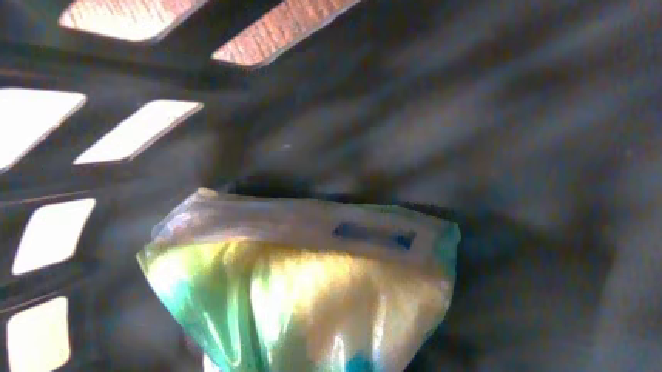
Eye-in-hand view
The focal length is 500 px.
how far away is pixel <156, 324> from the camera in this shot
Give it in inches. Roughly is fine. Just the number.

4

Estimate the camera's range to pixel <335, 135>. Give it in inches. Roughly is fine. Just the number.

4

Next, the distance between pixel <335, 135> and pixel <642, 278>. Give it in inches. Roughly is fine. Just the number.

2

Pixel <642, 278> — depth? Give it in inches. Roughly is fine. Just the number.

3

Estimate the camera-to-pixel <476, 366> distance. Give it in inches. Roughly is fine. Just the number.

4

